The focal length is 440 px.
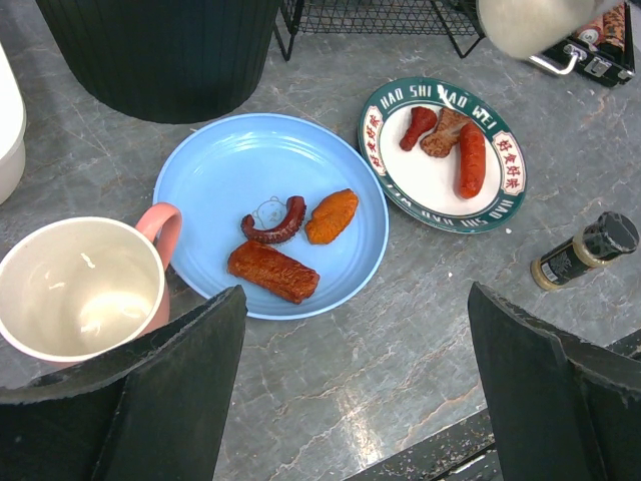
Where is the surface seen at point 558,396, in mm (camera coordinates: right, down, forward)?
(45, 30, 78)

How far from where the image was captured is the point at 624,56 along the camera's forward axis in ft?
1.99

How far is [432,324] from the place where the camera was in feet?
1.29

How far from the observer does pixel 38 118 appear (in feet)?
1.30

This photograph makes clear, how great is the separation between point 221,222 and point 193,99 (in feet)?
0.38

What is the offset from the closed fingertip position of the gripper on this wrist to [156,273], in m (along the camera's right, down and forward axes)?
(-0.109, 0.000, 0.118)

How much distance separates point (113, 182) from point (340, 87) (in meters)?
0.26

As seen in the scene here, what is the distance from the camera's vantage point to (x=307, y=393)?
34.5cm

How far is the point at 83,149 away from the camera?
0.39 meters

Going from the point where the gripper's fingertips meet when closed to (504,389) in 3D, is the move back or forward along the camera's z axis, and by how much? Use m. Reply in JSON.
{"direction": "back", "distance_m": 0.040}

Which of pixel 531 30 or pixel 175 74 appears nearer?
pixel 531 30

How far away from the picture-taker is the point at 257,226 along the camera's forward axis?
390mm

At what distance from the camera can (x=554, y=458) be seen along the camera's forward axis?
0.08 metres

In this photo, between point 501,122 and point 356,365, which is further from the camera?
point 501,122

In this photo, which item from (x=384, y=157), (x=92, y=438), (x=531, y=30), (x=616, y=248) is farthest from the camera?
(x=384, y=157)

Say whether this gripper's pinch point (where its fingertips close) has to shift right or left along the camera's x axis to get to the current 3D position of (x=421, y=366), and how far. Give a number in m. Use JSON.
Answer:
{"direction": "right", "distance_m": 0.076}

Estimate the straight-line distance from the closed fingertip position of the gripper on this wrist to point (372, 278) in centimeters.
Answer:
25.4

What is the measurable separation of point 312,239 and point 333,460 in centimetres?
17.8

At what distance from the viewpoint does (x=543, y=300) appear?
43.1 cm

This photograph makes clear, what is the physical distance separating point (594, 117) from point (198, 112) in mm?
534

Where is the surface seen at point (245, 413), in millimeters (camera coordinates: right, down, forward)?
(-55, 129, 330)

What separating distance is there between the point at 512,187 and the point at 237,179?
0.963ft

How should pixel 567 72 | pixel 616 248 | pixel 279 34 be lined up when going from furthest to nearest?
pixel 567 72 → pixel 279 34 → pixel 616 248

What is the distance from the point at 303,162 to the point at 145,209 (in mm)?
147

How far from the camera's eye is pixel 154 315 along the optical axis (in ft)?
0.81

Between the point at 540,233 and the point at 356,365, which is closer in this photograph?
the point at 356,365

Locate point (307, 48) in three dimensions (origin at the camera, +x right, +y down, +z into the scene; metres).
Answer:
(-0.013, -0.221, 0.504)
